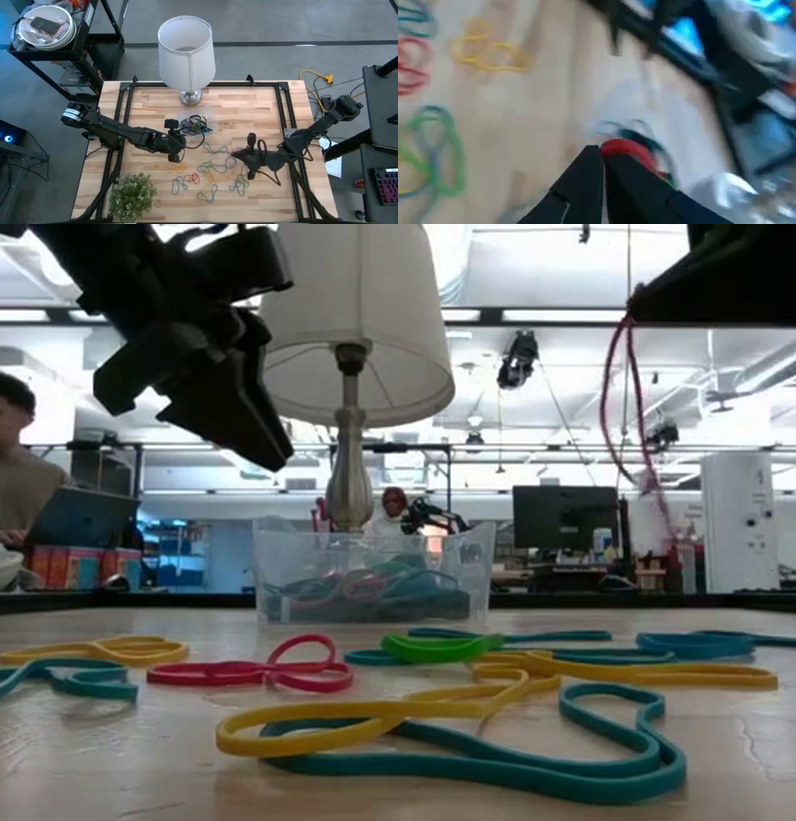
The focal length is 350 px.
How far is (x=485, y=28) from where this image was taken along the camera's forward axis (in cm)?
39.9

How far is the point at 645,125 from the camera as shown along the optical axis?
518 mm

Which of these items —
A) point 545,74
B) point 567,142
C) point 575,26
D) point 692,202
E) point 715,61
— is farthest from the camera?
point 715,61

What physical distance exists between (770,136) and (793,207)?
315.0 centimetres

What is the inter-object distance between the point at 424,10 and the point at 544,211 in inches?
13.95

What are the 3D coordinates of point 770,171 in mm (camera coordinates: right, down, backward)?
(871, 298, -1824)

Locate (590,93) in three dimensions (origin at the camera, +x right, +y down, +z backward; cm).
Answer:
(-1.0, -2.5, -46.9)

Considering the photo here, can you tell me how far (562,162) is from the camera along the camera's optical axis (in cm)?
35.8

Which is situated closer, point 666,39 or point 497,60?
point 497,60

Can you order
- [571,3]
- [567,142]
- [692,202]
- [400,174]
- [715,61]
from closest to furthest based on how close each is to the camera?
1. [692,202]
2. [400,174]
3. [567,142]
4. [571,3]
5. [715,61]

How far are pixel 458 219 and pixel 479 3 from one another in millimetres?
274

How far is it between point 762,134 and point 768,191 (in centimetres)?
311.3

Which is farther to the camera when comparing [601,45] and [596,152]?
[601,45]

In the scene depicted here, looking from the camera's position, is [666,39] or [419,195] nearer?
[419,195]

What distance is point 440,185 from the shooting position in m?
0.257

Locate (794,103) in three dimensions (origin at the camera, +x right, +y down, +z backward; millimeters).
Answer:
(799, -36, -1469)

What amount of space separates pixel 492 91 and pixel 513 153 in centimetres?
7.1

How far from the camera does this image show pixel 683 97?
2.204 ft

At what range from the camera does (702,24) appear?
145.1cm

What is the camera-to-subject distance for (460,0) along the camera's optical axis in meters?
0.400

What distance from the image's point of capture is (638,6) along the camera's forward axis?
0.772 m

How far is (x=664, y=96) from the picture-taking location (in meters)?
0.619

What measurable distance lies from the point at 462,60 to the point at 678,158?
33.4cm
